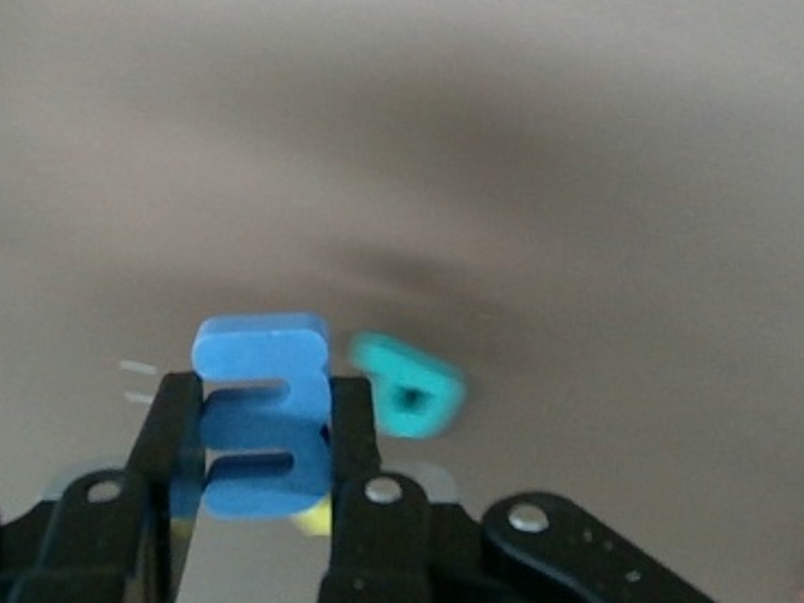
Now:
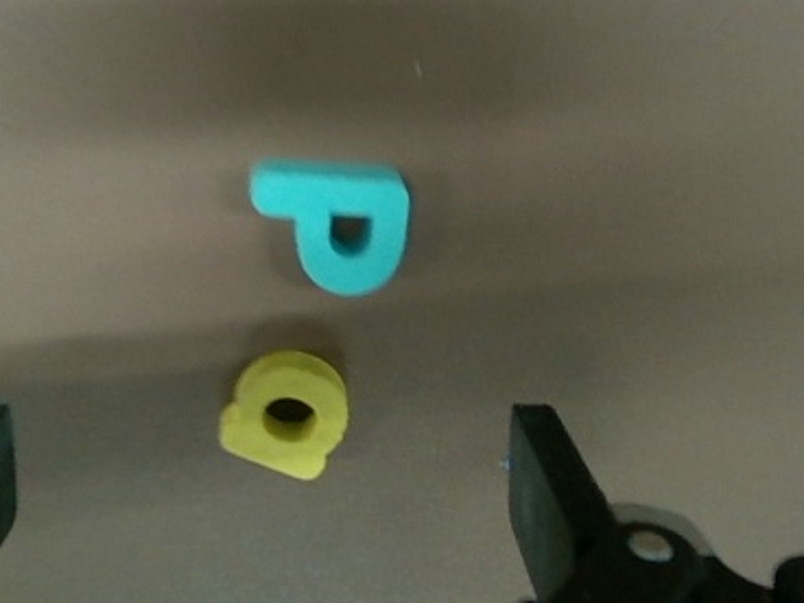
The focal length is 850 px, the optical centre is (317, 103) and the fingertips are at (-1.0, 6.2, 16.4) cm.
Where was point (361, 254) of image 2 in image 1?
[416, 414]
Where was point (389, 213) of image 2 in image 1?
[443, 397]
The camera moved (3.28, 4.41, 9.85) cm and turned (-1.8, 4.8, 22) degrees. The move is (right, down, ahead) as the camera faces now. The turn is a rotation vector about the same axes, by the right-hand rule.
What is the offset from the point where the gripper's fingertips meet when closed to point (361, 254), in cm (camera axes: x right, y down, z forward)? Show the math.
In image 1: (416, 414)
Lens distortion: small
Without the rotation = (416, 414) rotated by (1.8, -4.8, -22) degrees = (447, 336)
Disparity in x = 447 - 361 = 86 px
Pixels from centre = 447 - 317 = 130 px
Depth = (focal length * move right - pixels from centre * move ahead) / disparity = (850 * 3.28 - 130 * 9.85) / 86 = (2788 - 1280.5) / 86 = 1507.5 / 86 = 17.5 cm
Right of the camera = (x - centre x) * depth / focal length = (361 - 317) * 17.5 / 850 = 0.9 cm
Down from the camera = (y - centre y) * depth / focal length = (254 - 103) * 17.5 / 850 = 3.1 cm
Offset = (right, down, depth) - fingertips = (0.9, 3.1, 17.5) - (-1.0, 6.2, 16.4) = (1.9, -3.1, 1.1) cm
Would closing now pinch that exact spot? no
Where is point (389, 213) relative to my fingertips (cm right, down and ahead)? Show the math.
In image 1: (443, 397)
Lens distortion: small
Without the rotation = (443, 397) rotated by (1.8, -4.8, -22) degrees = (465, 311)
Disparity in y = 311 - 213 = 98 px
Pixels from centre = 311 - 103 = 208 px
Depth = (focal length * move down - pixels from centre * move ahead) / disparity = (850 * 4.41 - 208 * 9.85) / 98 = (3748.5 - 2048.8) / 98 = 1699.7 / 98 = 17.3 cm
Right of the camera = (x - centre x) * depth / focal length = (389 - 317) * 17.3 / 850 = 1.5 cm
Down from the camera = (y - centre y) * depth / focal length = (213 - 103) * 17.3 / 850 = 2.2 cm
Offset = (right, down, depth) - fingertips = (1.5, 2.2, 17.3) - (-1.0, 6.2, 16.4) = (2.5, -4.0, 0.9) cm
Would closing now pinch that exact spot? no
